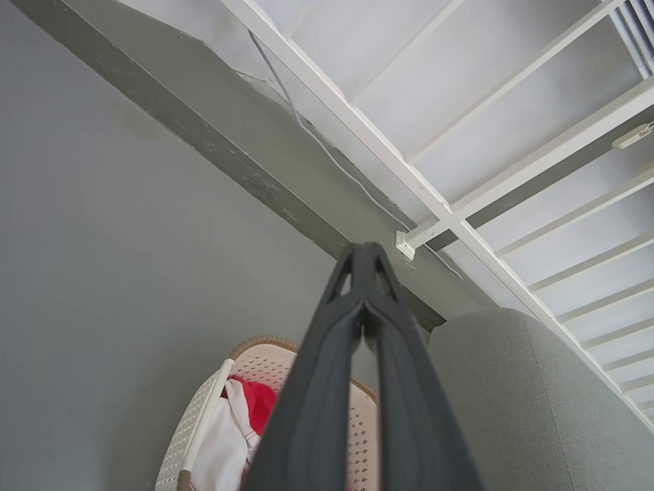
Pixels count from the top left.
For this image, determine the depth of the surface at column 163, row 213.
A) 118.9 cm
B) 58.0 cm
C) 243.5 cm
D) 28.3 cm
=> B
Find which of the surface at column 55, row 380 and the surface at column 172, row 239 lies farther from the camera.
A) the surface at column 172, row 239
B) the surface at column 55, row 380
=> A
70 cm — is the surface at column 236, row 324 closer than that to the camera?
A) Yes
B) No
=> A
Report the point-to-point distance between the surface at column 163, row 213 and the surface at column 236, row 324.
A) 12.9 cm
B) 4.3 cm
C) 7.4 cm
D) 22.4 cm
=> D
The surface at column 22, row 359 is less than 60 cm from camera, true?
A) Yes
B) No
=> A
